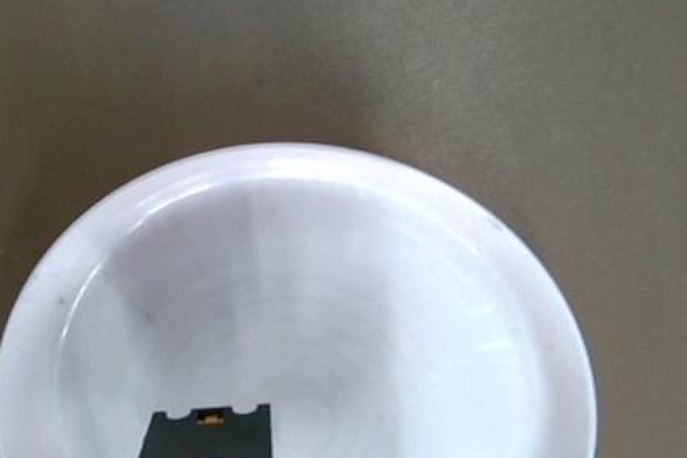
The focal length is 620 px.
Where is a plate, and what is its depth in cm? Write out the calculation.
Location: (326, 283)
Edge pixels: (5, 330), (593, 395)
Apparent span = sqrt((593 - 5)^2 + (395 - 330)^2) = 592 px
Actual span: about 17.9 cm
Distance = focal length * actual span / apparent span = 620 * 17.9 / 592 = 18.7 cm
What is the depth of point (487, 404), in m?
0.197
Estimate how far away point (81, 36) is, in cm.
17.9
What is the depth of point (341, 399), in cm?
20.0
